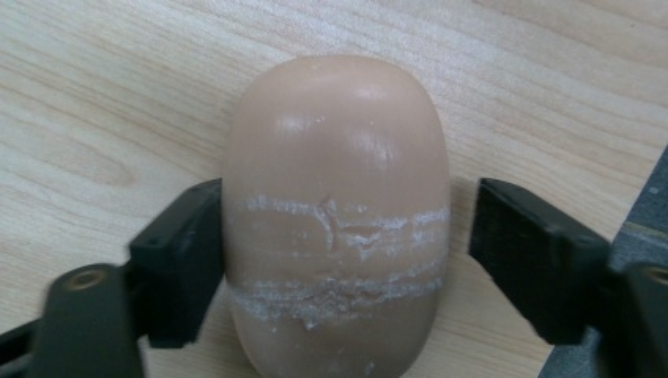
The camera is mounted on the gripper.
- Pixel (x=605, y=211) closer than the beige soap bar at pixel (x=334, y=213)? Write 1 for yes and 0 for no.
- 0
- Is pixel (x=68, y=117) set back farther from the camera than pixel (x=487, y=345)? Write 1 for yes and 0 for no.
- 0
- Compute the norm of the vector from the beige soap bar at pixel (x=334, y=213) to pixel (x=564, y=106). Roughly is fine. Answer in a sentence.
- I'd say 81 mm.
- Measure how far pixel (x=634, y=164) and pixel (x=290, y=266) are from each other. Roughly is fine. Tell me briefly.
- Roughly 112 mm.
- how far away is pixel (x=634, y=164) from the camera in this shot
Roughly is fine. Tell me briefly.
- About 107 mm.
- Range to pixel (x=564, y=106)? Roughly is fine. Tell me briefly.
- 102 mm.
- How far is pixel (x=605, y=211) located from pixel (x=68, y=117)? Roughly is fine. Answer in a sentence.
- It comes to 164 mm.
